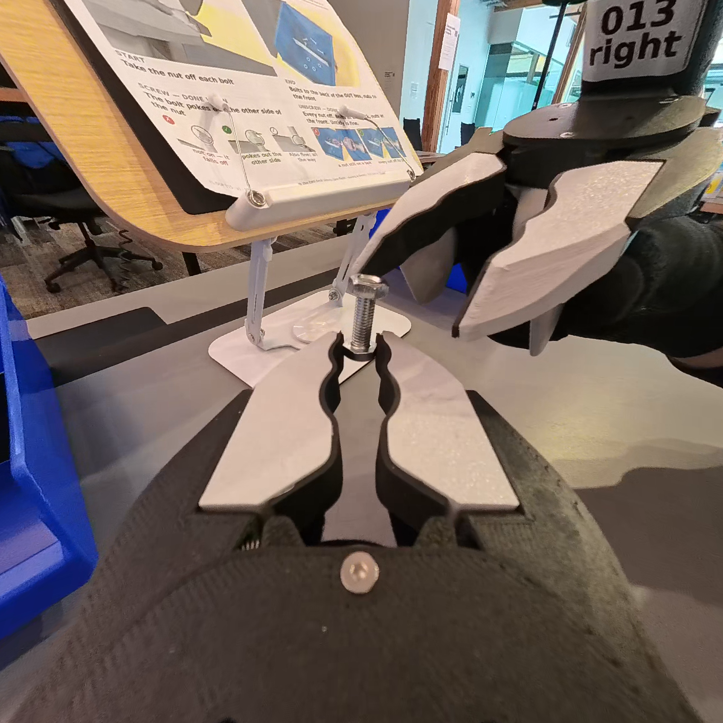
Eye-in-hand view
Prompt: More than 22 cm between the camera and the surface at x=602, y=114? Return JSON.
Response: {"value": false}

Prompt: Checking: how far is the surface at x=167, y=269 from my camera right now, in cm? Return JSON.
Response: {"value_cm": 239.7}

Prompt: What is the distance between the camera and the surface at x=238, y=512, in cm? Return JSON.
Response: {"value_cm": 6.2}

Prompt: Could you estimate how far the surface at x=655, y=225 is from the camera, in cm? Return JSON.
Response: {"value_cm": 13.6}

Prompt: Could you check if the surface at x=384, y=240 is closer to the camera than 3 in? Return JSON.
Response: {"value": false}

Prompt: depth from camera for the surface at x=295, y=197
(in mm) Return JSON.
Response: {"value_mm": 215}

